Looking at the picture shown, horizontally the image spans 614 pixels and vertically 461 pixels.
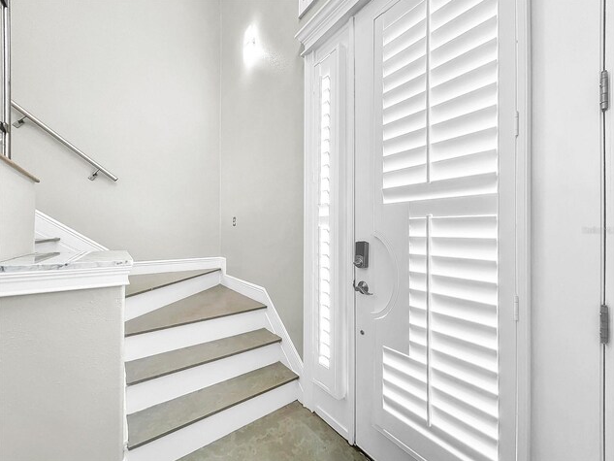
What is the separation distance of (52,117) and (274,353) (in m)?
2.51

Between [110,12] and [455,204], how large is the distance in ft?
10.5

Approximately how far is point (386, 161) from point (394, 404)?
1063mm

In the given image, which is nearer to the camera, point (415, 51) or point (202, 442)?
point (415, 51)

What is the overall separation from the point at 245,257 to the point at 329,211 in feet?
4.00

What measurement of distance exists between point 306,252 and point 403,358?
2.70 ft

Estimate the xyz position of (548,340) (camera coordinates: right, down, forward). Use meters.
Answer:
(0.69, 0.32, 0.83)

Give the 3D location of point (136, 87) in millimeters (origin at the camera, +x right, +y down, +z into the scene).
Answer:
(-1539, -1285, 2619)

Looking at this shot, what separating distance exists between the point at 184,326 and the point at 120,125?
6.23 feet

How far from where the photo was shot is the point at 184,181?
114 inches

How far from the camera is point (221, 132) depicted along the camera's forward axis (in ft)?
10.1

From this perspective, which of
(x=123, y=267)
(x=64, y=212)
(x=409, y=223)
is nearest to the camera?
(x=123, y=267)

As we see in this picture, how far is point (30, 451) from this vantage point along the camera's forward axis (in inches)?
34.9

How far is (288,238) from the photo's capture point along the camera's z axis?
2.05 meters

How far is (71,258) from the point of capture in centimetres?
102

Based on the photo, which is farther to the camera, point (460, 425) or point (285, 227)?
point (285, 227)

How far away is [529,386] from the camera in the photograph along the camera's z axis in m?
0.86

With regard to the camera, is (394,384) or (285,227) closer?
(394,384)

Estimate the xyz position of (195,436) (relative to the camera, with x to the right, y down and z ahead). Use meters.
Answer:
(-0.57, 1.05, 1.48)

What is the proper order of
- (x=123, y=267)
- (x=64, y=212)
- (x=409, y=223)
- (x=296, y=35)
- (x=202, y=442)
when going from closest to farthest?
(x=123, y=267) → (x=409, y=223) → (x=202, y=442) → (x=296, y=35) → (x=64, y=212)

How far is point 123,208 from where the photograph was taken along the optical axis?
2.60 metres

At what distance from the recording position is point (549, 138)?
824 millimetres

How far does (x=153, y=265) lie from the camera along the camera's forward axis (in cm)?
272
